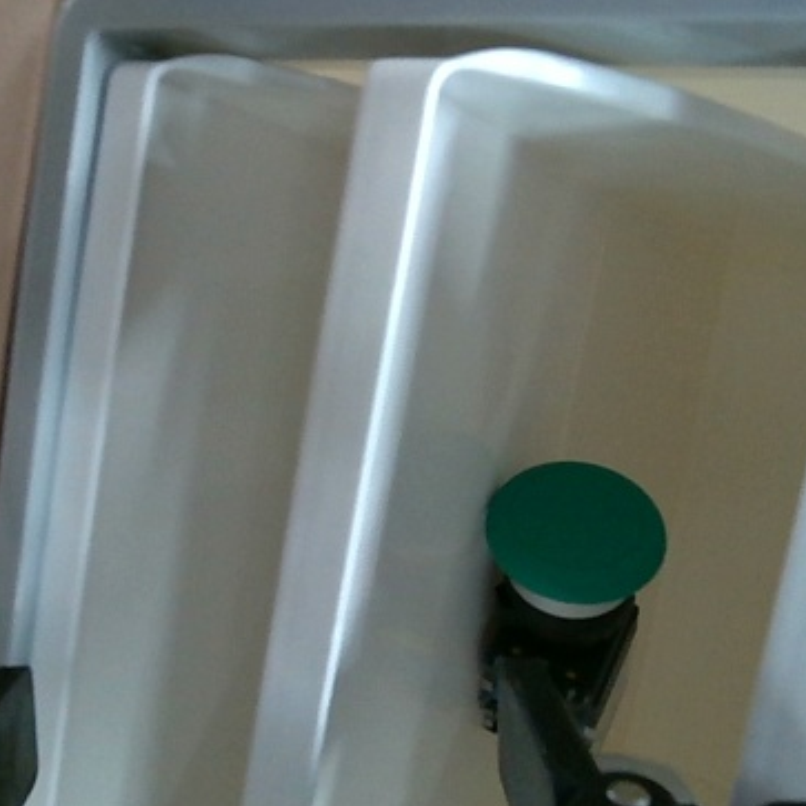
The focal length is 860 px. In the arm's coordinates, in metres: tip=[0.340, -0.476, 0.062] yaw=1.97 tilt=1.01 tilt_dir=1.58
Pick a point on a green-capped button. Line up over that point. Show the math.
Green-capped button: pixel (578, 536)
Spot straight below the gripper: (270, 688)
Gap right in the picture: about 0.061 m
Gap up in the picture: about 0.012 m
Picture right, in the arm's axes = (cos(yaw), sin(yaw)) = (cos(1.97), sin(1.97)) = (-0.389, 0.921)
Picture up, in the arm's axes = (-sin(yaw), cos(yaw)) = (-0.921, -0.389)
Move = gap right * picture right + gap up * picture up = 0.061 * (-0.389, 0.921) + 0.012 * (-0.921, -0.389) = (-0.035, 0.052) m
New position = tip + move = (0.340, -0.476) + (-0.035, 0.052) = (0.305, -0.424) m
Length of the move = sqrt((-0.035)^2 + 0.052^2) = 0.063 m
Already lined up (within 0.02 m)? 0.063 >= 0.02, so no
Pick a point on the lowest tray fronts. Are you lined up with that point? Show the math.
Lowest tray fronts: pixel (209, 378)
Spot straight below the gripper: (270, 688)
Gap right in the picture: about 0.035 m (measured in the arm's xy plane; from this camera angle, the point appears left of the landing spot)
Gap up in the picture: about 0.040 m
Picture right, in the arm's axes = (cos(yaw), sin(yaw)) = (cos(1.97), sin(1.97)) = (-0.389, 0.921)
Picture up, in the arm's axes = (-sin(yaw), cos(yaw)) = (-0.921, -0.389)
Move = gap right * picture right + gap up * picture up = 0.035 * (-0.389, 0.921) + 0.040 * (-0.921, -0.389) = (-0.050, 0.017) m
New position = tip + move = (0.340, -0.476) + (-0.050, 0.017) = (0.290, -0.459) m
Length of the move = sqrt((-0.050)^2 + 0.017^2) = 0.053 m
Lined up (within 0.02 m)? 0.053 >= 0.02, so no
